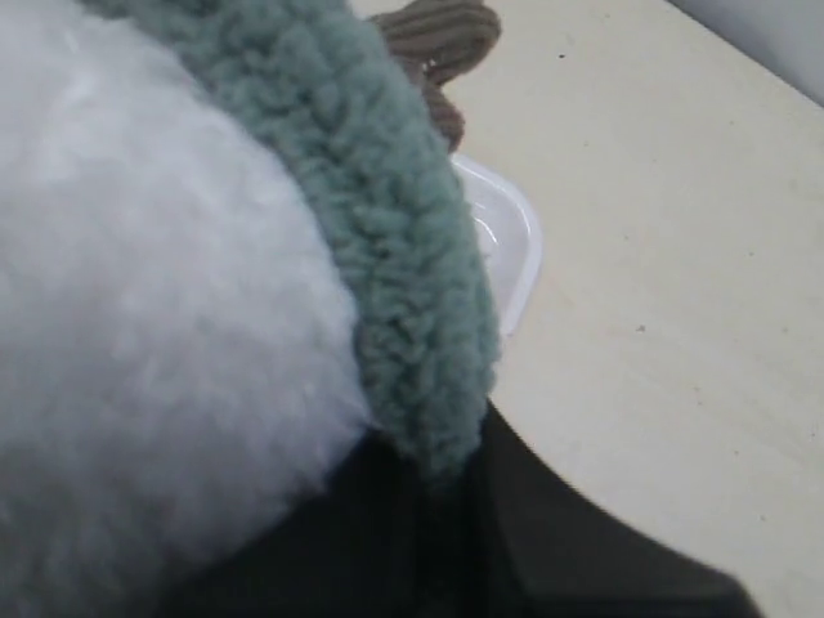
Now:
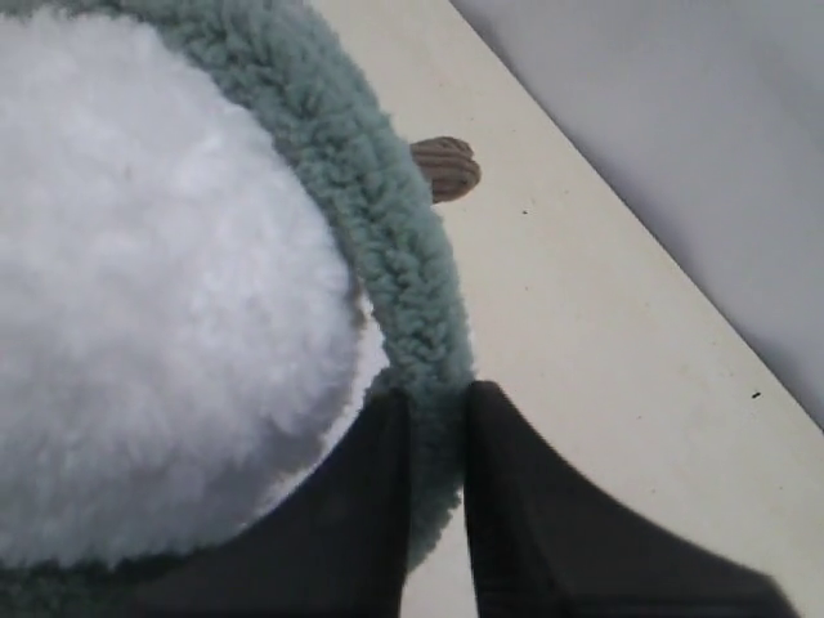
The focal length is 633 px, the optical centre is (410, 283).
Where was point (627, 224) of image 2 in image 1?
[692, 36]
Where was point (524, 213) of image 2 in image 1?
[565, 60]
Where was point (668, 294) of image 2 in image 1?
[759, 105]
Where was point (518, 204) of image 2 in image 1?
[555, 51]
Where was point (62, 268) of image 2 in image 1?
out of view
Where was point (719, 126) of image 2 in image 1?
out of view
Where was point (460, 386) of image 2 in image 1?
moved
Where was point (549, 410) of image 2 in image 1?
[647, 279]
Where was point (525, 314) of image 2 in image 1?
[595, 180]
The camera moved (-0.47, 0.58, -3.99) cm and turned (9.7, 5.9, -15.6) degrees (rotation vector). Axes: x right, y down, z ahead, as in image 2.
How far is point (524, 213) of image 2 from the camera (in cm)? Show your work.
Same point in image 1: (565, 60)
Lens distortion: small
Without the rotation = (565, 60) rotated by (-9.7, -5.9, 15.6) degrees = (530, 215)
Shift in x = 530 - 524 = 6 px, too small to triangulate
Estimated depth ~ 36.6 cm
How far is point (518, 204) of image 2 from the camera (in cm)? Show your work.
Same point in image 1: (555, 51)
Lens distortion: small
Without the rotation = (555, 51) rotated by (-9.7, -5.9, 15.6) degrees = (523, 204)
Shift in x = 523 - 518 = 5 px, too small to triangulate
Estimated depth ~ 36.3 cm
